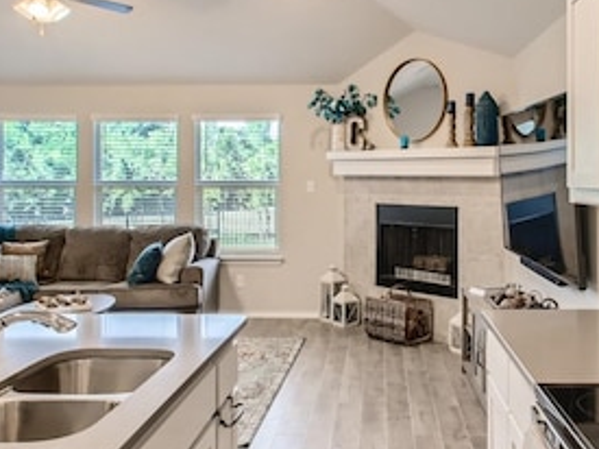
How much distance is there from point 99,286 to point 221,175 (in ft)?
5.53

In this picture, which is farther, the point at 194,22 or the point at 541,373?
the point at 194,22

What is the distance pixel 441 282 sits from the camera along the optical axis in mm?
5615

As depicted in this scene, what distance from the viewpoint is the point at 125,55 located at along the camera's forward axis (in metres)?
6.55

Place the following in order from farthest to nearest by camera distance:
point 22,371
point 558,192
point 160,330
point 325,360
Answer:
point 325,360 > point 558,192 > point 160,330 > point 22,371

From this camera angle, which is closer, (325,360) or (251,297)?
(325,360)

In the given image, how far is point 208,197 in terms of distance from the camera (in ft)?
23.0

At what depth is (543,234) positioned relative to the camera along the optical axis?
310 centimetres

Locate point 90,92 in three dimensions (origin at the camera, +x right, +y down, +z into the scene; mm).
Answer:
(-2162, -1406, 7141)

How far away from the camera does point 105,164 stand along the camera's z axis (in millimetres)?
7156

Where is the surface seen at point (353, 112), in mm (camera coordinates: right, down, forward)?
(545, -1094, 6264)

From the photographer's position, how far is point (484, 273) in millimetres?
5209

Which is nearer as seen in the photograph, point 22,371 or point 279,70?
point 22,371

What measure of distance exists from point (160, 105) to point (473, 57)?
3.35m

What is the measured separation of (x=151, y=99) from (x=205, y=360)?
546cm

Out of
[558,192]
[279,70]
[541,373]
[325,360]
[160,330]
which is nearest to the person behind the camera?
[541,373]

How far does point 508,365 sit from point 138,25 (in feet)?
16.4

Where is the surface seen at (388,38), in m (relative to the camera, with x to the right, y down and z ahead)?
(0.85, -1.74, 5.97)

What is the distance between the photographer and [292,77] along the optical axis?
6.68 metres

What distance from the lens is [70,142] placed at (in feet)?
23.6

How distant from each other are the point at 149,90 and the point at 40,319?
18.2 feet

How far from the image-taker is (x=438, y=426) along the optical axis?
3746 millimetres

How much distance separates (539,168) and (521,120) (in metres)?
1.25
